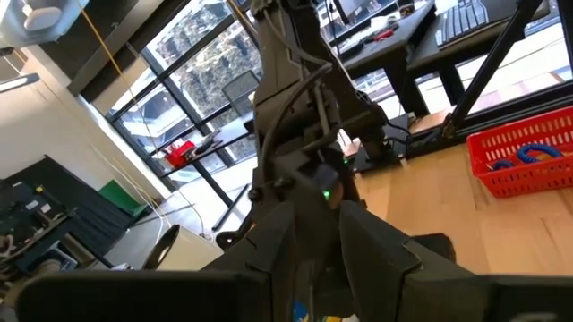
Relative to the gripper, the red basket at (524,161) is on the right.
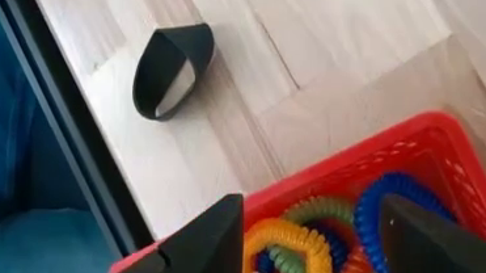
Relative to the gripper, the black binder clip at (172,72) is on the left.
